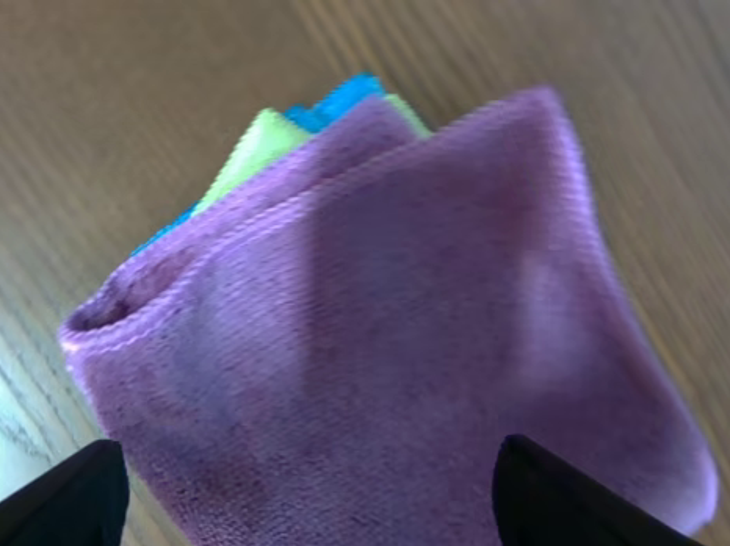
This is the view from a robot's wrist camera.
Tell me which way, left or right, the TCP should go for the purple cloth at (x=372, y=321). right
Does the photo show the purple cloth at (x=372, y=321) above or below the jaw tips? above
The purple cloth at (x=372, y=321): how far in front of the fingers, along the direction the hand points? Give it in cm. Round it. ~4 cm
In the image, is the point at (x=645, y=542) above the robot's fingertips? no
